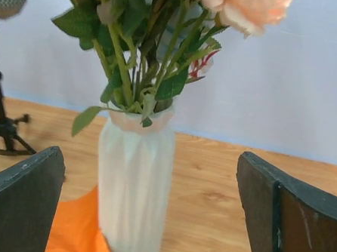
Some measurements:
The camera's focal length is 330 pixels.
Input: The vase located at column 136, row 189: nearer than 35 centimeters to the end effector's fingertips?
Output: Yes.
